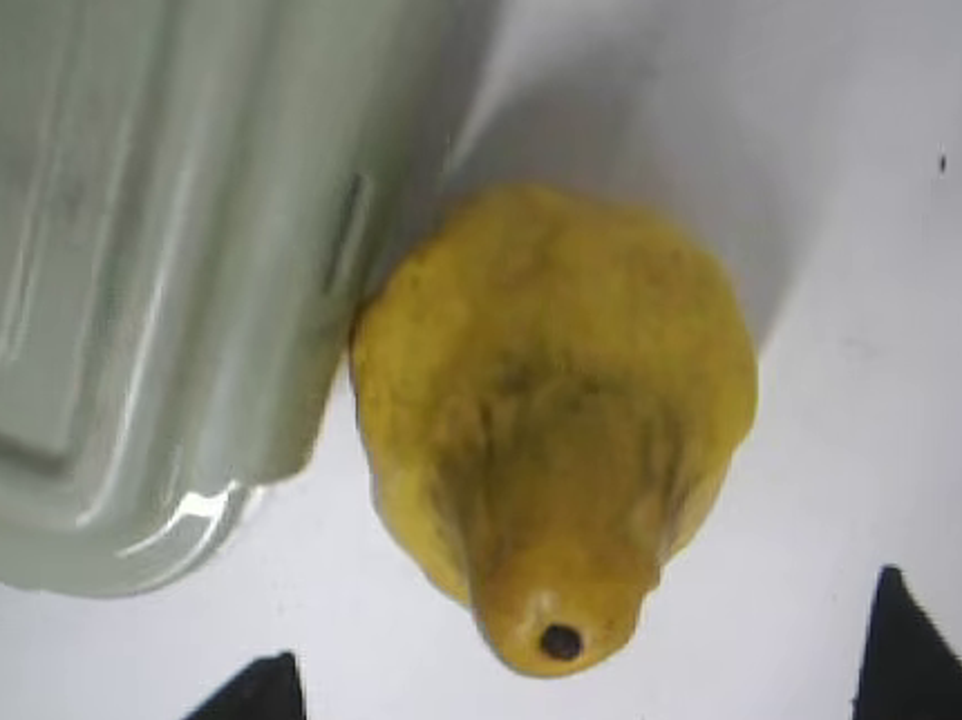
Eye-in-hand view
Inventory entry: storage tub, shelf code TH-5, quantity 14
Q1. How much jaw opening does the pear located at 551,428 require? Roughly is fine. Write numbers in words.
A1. seven centimetres

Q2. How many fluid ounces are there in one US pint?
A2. 16 fluid ounces

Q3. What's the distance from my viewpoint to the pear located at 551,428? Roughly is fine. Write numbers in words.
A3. fifteen centimetres

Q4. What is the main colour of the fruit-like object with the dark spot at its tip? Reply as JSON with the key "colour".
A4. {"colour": "yellow"}

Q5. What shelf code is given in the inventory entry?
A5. TH-5

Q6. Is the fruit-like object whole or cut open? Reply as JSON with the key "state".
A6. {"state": "whole"}

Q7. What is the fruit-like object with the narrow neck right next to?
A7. It is right next to a pale green, glossy container with rounded corners.

